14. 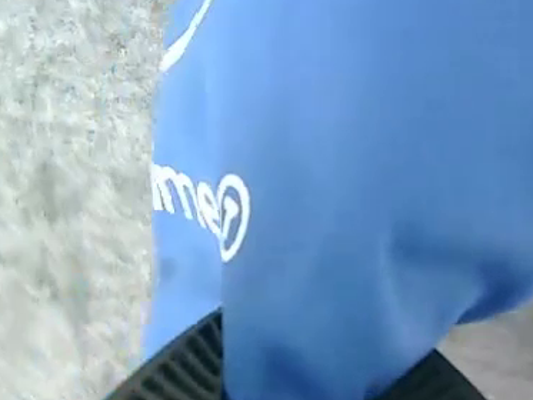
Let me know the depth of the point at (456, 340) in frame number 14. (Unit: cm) About 22.4 cm.
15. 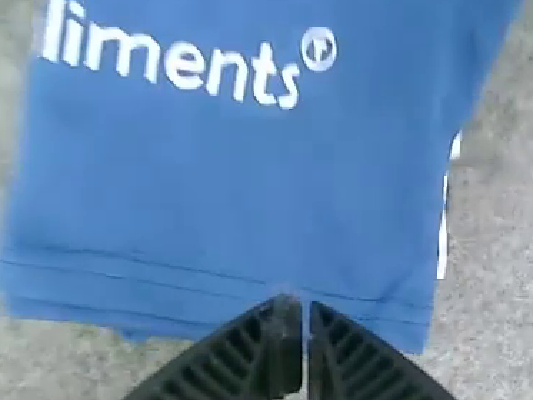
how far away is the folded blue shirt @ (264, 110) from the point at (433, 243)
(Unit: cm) About 7.3 cm.
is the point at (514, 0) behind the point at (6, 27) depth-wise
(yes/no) No.
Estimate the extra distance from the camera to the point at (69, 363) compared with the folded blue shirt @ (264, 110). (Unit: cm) About 5.8 cm.
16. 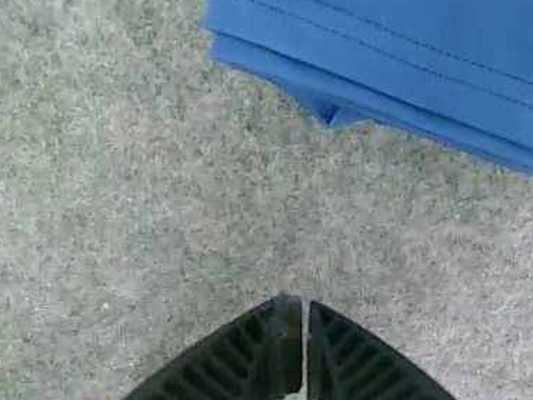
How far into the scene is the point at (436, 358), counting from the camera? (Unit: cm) About 25.3 cm.
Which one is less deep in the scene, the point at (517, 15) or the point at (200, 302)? The point at (517, 15).
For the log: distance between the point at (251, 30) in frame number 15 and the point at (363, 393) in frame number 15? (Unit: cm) About 13.3 cm.
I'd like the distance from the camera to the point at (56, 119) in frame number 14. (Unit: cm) About 22.4 cm.
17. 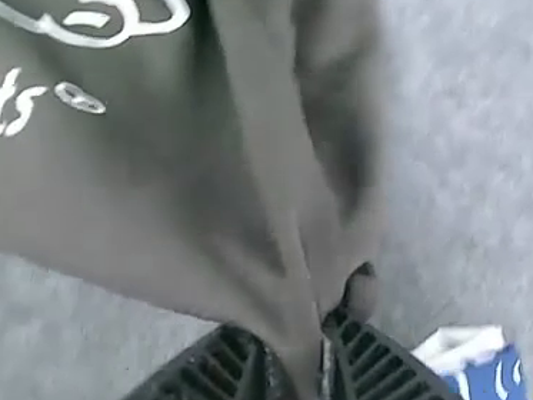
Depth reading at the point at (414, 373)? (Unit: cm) About 10.9 cm.
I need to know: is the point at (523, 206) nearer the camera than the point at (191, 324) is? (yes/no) No.
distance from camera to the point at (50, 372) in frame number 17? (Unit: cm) About 29.6 cm.
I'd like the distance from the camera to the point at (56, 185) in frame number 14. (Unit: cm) About 23.1 cm.
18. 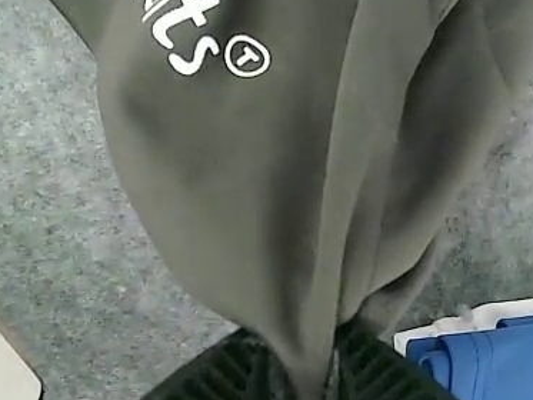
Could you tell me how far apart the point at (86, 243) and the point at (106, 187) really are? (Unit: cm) About 2.2 cm.
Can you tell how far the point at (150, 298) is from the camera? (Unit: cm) About 25.2 cm.
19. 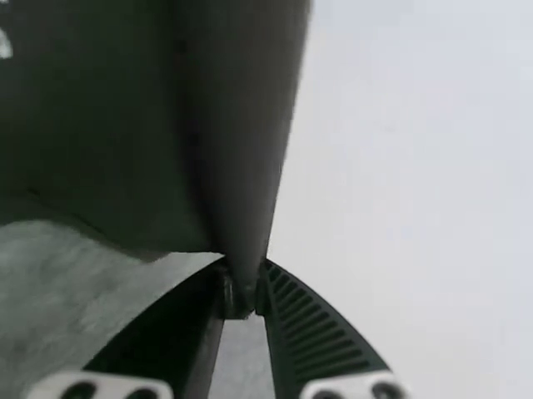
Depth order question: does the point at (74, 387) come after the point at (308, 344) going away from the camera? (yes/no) No.
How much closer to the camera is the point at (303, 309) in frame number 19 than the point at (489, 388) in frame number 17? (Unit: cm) 22.0 cm.
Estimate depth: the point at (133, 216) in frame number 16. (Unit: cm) About 24.2 cm.
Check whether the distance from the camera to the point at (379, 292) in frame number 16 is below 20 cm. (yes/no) No.
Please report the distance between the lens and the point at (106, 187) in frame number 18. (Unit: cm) About 23.8 cm.
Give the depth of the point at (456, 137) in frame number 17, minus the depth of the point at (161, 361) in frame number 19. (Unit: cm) 28.9 cm.
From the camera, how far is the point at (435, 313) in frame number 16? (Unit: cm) About 24.8 cm.
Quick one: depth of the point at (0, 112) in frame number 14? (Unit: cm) About 22.7 cm.
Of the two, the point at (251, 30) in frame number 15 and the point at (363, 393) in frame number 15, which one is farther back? The point at (251, 30) in frame number 15.
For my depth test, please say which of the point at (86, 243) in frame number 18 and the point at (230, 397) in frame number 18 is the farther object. The point at (86, 243) in frame number 18.
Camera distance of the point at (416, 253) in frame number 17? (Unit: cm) About 36.1 cm.
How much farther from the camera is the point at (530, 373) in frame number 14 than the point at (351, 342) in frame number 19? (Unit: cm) 13.2 cm.
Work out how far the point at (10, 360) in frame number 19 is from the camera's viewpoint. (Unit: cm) About 16.2 cm.
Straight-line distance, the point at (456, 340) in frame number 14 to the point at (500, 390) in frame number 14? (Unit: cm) About 2.6 cm.
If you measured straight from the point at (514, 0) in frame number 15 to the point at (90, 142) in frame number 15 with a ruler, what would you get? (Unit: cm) About 14.5 cm.
